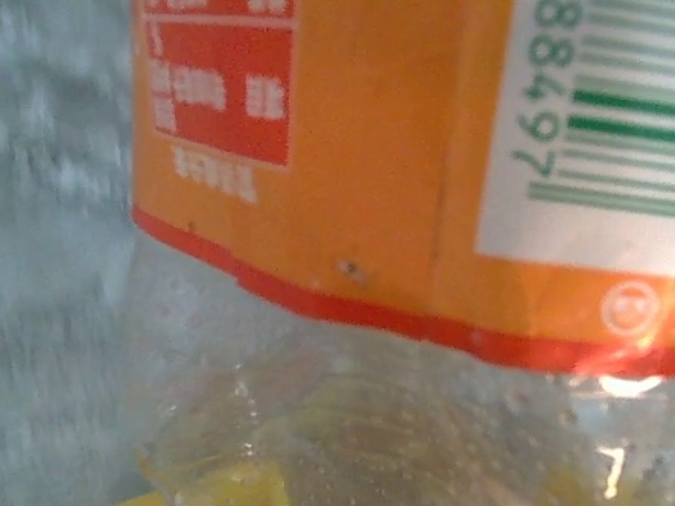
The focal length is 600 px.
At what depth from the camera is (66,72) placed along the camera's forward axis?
9.2 cm

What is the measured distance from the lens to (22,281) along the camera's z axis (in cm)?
9.5

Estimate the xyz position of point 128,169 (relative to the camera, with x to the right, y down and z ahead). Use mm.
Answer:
(-31, -12, 93)

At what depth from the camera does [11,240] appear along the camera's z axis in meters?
0.095

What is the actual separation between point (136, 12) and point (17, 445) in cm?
6.9

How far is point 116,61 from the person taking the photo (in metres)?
0.091

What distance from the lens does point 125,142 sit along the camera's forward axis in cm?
9.3

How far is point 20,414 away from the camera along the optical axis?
0.098 m

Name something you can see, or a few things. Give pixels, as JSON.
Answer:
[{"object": "green barcode", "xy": [672, 87]}]

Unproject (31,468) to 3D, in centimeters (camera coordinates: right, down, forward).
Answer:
(-4.9, 3.5, 9.9)

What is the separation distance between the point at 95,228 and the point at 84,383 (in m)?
0.025

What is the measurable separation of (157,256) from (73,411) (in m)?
0.029

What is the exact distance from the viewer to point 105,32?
0.298 ft

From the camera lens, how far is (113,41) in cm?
9.1

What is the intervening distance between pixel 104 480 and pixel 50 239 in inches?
1.55
